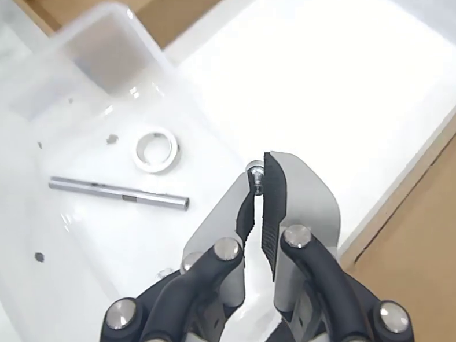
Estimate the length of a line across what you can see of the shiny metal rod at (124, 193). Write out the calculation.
Actual span ≈ 15.3 cm
Endpoints: (48, 182), (188, 204)
Span in pixels = √((188 − 48)² + (204 − 182)²) = 142 px
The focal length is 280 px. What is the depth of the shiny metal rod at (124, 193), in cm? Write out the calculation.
Distance = focal length × actual span / span in pixels = 280 × 15.3 / 142 = 30.2 cm
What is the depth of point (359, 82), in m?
0.32
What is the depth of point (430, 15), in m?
1.02
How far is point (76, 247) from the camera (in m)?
0.28
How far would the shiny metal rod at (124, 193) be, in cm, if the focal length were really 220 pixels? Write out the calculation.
Distance = focal length × actual span / span in pixels = 220 × 15.3 / 142 = 23.7 cm
